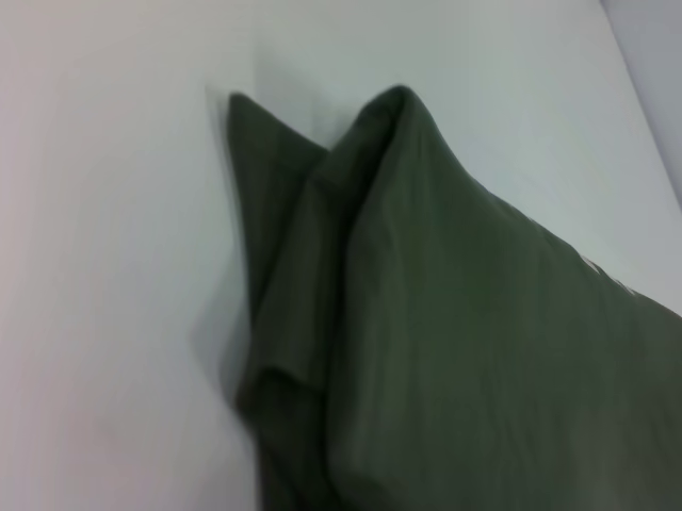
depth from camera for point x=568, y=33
31.8 inches
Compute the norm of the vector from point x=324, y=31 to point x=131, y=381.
8.9 inches
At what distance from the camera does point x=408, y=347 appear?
9.8 inches
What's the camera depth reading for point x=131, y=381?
7.1 inches
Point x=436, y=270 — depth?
11.1 inches
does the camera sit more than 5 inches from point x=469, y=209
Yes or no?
yes
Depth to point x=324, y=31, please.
13.3 inches
